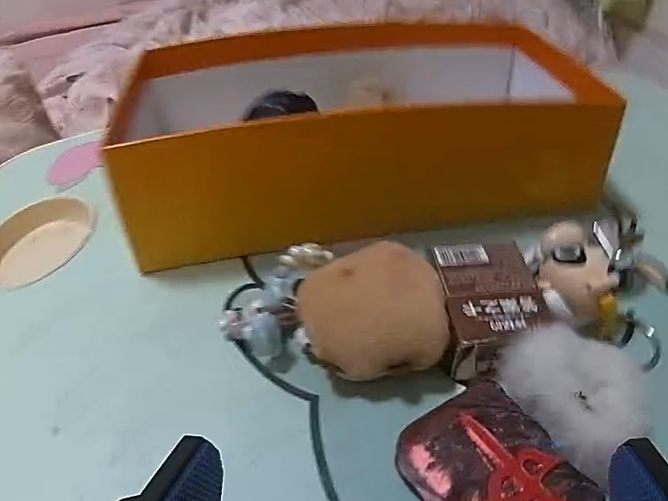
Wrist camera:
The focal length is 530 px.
If the robot collected items in top-down order as shown in the photo, which of the brown plush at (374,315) or the red emblem would be collected earlier? -> The brown plush.
Someone meant to say 'the left one' of the red emblem and the brown plush, as the camera sees them, but said 'the right one' by mistake. Which did they intend, the brown plush or the red emblem? -> The brown plush.
With pixel x growing to the right, is the x of the white fluffy pom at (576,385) minus the x of the brown plush negative or positive? -> Positive.
Which side of centre, right or left, is the only one the red emblem is absent from? -> Left.
